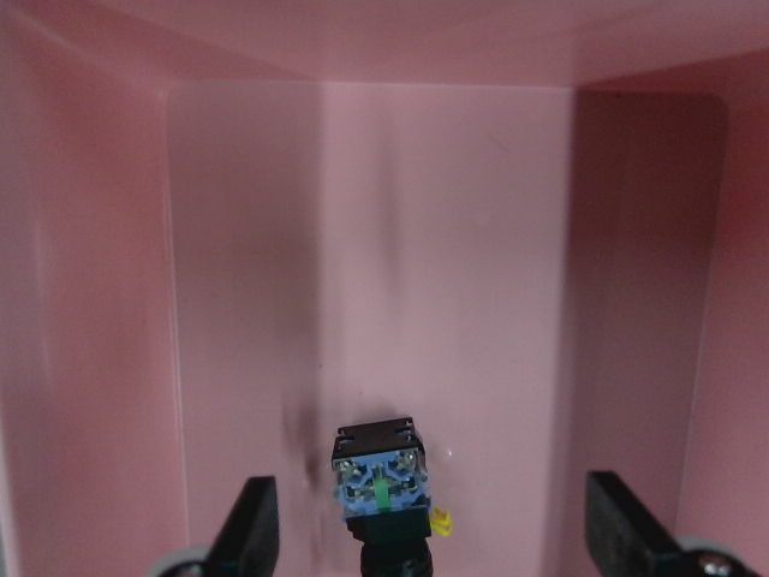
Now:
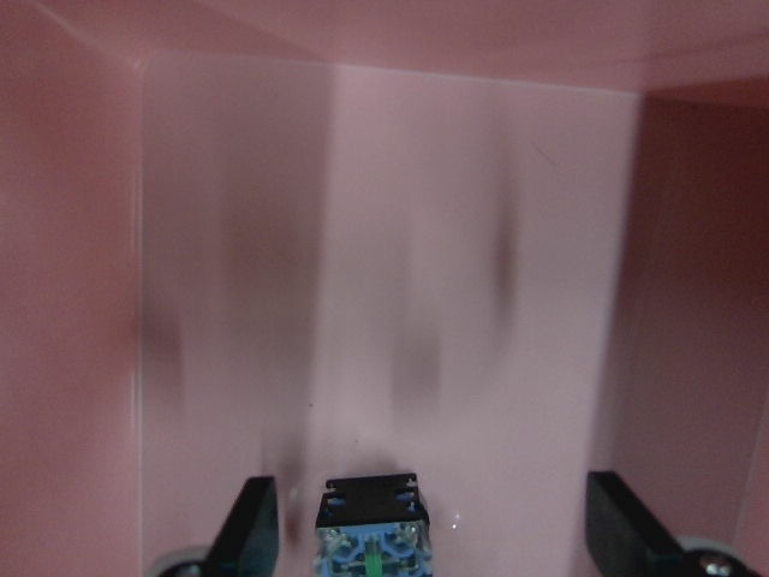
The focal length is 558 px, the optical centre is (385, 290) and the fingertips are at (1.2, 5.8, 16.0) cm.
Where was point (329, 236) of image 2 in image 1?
[326, 224]
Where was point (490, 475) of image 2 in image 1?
[474, 413]
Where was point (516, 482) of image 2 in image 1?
[495, 417]
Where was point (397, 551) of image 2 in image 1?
[399, 475]
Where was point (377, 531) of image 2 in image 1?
[381, 459]
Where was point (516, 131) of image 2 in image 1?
[475, 127]
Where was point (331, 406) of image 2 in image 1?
[337, 366]
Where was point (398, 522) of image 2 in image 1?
[398, 450]
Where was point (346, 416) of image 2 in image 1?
[351, 373]
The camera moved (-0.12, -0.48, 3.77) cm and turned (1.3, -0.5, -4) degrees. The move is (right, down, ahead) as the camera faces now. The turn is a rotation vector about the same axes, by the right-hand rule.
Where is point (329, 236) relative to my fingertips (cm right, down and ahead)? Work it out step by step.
Same point in image 1: (326, 224)
Lens distortion: small
Without the rotation = (326, 224) rotated by (-1.3, 0.5, 4) degrees = (335, 233)
Shift in x = 335 - 329 = 6 px, too small to triangulate
Depth: about 17.8 cm
Right of the camera = (x - centre x) * depth / focal length = (329 - 385) * 17.8 / 558 = -1.8 cm
Down from the camera = (y - centre y) * depth / focal length = (236 - 290) * 17.8 / 558 = -1.7 cm
From the fingertips = (right, down, depth) - fingertips = (-1.8, -1.7, 17.8) - (1.2, 5.8, 16.0) = (-3.0, -7.5, 1.8) cm
Between the fingers? no
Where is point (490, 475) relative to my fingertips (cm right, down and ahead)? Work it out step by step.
Same point in image 1: (474, 413)
Lens distortion: small
Without the rotation = (474, 413) rotated by (-1.3, 0.5, 4) degrees = (470, 433)
Shift in y = 433 - 475 = -42 px
Pixels from centre = 433 - 290 = 143 px
Depth = (focal length * move down - pixels from centre * move ahead) / shift = (558 * (-0.48) - 143 * 3.77) / (-42) = (-267.84 - 539.11) / (-42) = -806.95 / (-42) = 19.2 cm
Right of the camera = (x - centre x) * depth / focal length = (490 - 385) * 19.2 / 558 = 3.6 cm
Down from the camera = (y - centre y) * depth / focal length = (475 - 290) * 19.2 / 558 = 6.4 cm
From the fingertips = (right, down, depth) - fingertips = (3.6, 6.4, 19.2) - (1.2, 5.8, 16.0) = (2.4, 0.6, 3.2) cm
Between the fingers? no
